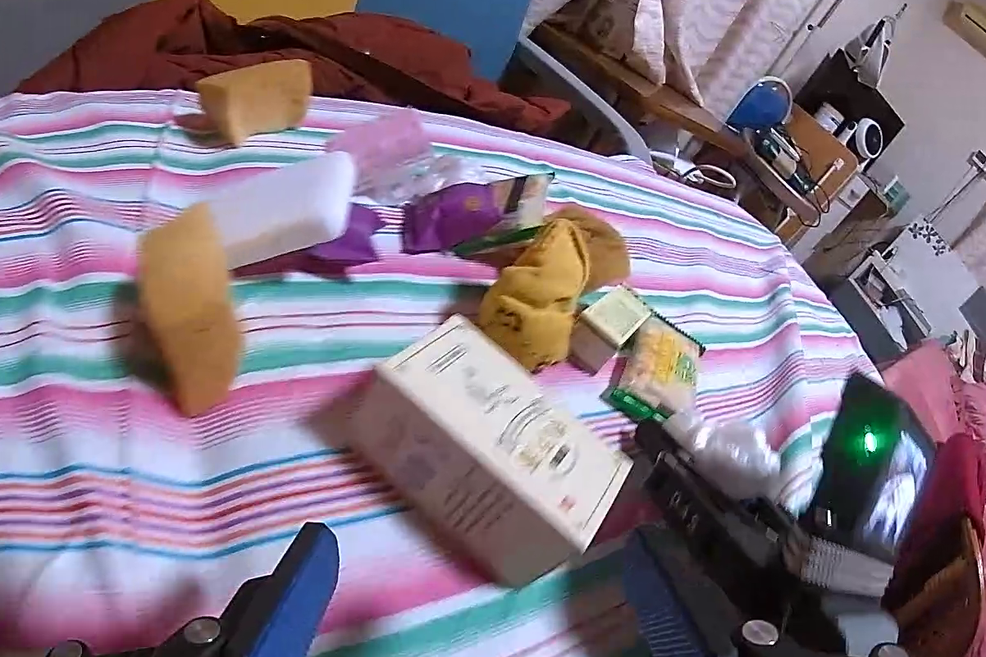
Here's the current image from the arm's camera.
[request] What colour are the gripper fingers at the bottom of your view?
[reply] Blue and black
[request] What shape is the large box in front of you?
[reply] It is a rectangular box with flat sides.
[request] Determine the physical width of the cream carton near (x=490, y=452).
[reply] About 9.7 cm.
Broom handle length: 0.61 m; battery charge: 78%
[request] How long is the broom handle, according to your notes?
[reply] The broom handle is 0.61 m long.
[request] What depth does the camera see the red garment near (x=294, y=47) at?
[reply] About 45.3 cm.
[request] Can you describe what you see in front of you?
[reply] I see a table covered with a striped cloth, holding a box, some sponge-like blocks, small packets and a crumpled yellow item, with a cluttered room behind it.
